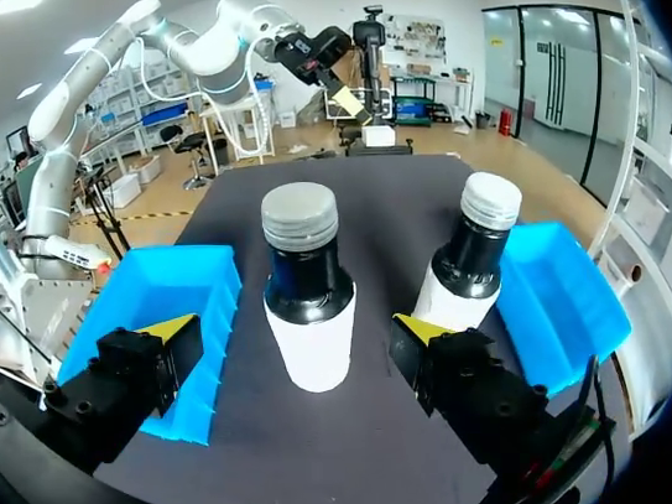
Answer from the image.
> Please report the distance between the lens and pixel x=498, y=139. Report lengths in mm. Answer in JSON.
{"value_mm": 3125}
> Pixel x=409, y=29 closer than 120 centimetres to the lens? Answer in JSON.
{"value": false}
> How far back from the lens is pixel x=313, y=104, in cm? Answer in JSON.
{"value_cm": 350.3}
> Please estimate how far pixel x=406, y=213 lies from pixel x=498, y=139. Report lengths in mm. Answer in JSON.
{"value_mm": 3874}
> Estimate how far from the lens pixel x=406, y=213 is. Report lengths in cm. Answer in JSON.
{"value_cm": 46.8}
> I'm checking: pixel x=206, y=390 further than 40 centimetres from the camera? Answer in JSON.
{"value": false}
